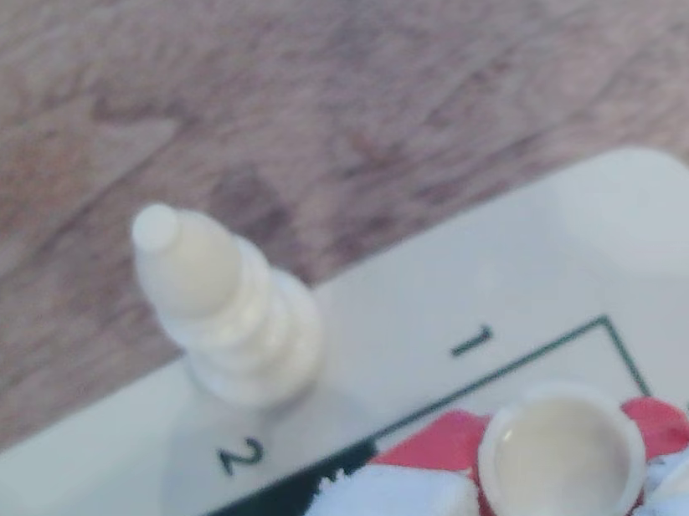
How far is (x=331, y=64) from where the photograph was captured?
0.552ft

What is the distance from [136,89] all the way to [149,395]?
0.178 feet

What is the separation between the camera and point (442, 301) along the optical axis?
0.150 m

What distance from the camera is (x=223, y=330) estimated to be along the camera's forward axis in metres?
0.130

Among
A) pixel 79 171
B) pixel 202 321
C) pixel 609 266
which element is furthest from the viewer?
pixel 79 171

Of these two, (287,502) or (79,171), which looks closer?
(287,502)

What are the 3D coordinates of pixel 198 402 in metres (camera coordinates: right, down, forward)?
(-0.022, 0.022, 0.152)

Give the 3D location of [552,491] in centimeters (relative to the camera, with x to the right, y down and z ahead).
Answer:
(2.1, 2.4, 10.1)

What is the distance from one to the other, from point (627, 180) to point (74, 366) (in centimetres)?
9.2

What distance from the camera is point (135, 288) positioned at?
16.1 centimetres

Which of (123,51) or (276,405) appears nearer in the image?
(276,405)

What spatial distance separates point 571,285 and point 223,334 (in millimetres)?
52

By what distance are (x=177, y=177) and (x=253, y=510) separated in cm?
5.6

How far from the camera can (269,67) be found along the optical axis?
17.0 cm

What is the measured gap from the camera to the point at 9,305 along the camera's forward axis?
0.542 ft

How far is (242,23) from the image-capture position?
0.573 ft

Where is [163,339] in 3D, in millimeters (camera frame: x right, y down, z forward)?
(-29, 13, 158)

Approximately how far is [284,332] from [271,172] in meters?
0.033

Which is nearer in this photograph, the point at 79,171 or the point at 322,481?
the point at 322,481

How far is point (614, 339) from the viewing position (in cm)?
14.4

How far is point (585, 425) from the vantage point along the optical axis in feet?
0.329

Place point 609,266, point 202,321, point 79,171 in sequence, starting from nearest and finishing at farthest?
point 202,321 → point 609,266 → point 79,171

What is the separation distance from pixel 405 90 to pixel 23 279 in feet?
0.236
